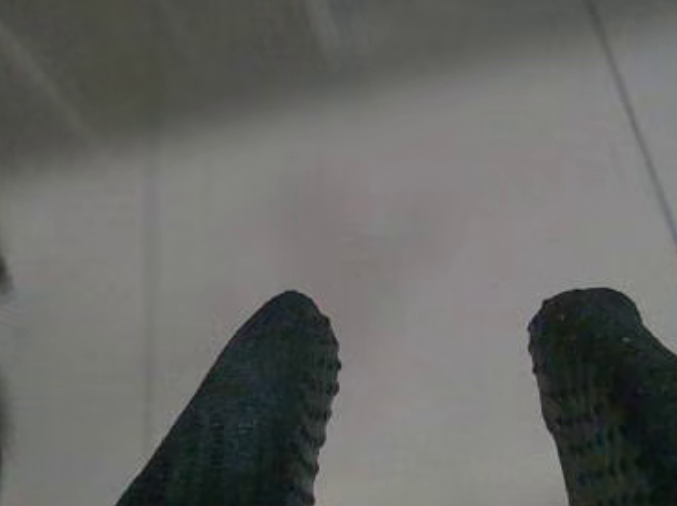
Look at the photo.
Query: How far off is the spot at (655,501) from whoever took this picture?
Result: around 6.3 centimeters
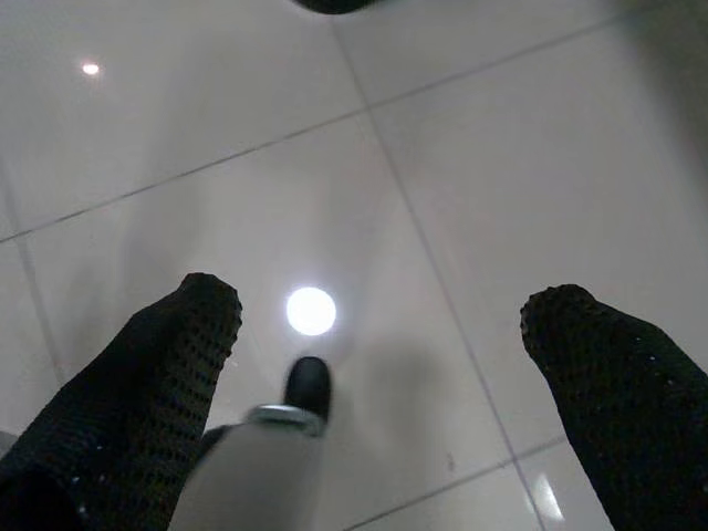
Query: How far off is the spot at (321,62) from whoever took this picture?
Result: around 65.9 centimeters
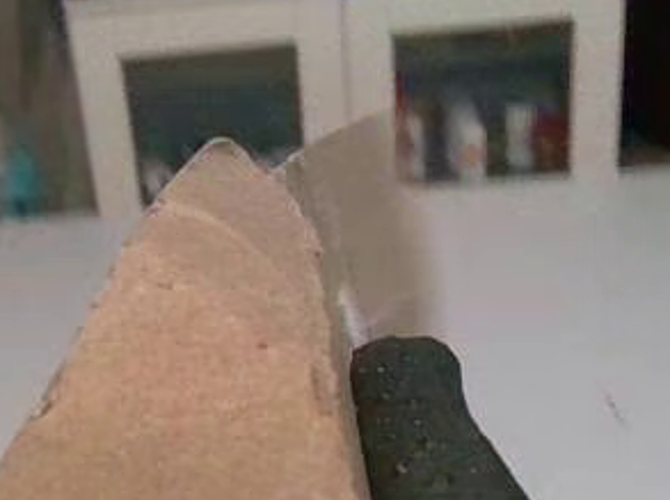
Query: How far off is the spot at (645,423) from whoever took this picture?
Result: around 36.8 centimeters
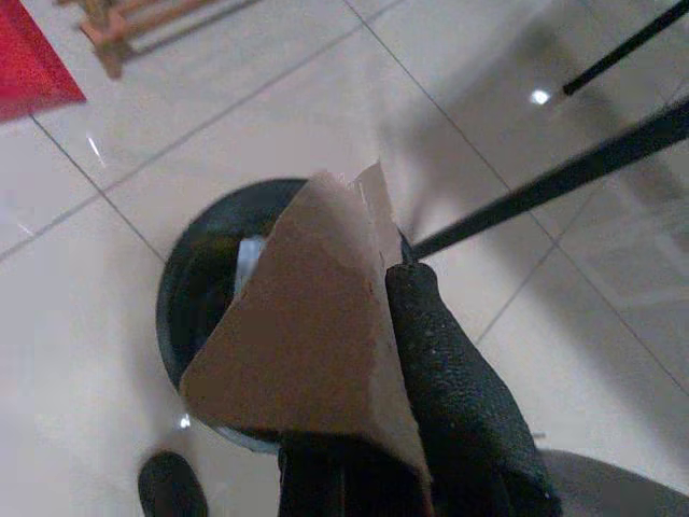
Query: How far off is the spot at (96,275) from whoever took this picture?
Result: around 56.8 centimeters
